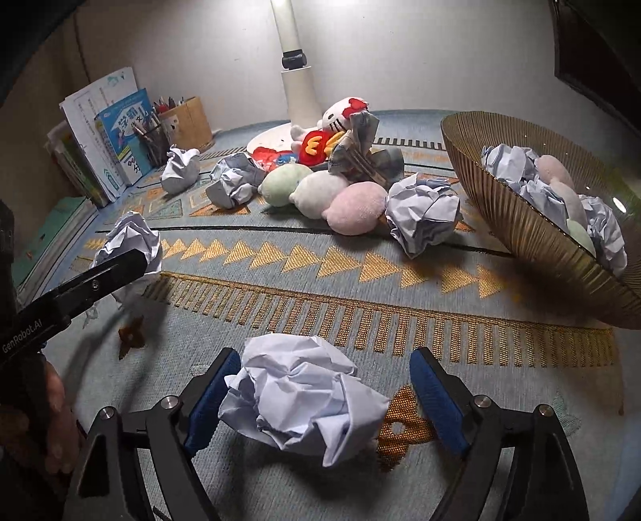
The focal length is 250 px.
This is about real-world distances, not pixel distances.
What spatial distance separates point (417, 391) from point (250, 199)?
9.04 inches

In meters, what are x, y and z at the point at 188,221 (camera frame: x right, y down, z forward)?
(-0.149, -0.068, 0.240)

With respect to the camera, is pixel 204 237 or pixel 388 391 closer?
pixel 388 391

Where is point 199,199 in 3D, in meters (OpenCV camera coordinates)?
(-0.153, -0.102, 0.267)

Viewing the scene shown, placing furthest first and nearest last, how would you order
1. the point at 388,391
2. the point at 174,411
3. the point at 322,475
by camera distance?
1. the point at 388,391
2. the point at 322,475
3. the point at 174,411

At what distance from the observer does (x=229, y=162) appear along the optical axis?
23.0 cm

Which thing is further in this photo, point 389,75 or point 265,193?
point 389,75

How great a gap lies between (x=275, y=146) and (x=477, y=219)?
0.260m

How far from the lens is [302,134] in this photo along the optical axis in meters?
0.229

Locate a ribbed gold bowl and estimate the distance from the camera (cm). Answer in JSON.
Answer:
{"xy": [521, 225], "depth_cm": 8.8}

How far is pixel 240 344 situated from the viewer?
13.8cm

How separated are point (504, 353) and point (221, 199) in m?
0.266

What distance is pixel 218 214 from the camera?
9.22 inches

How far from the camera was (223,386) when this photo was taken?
88 mm

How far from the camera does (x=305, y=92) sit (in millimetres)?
279

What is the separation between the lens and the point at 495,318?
0.399ft

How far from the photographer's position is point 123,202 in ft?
1.166

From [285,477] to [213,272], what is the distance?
152 millimetres
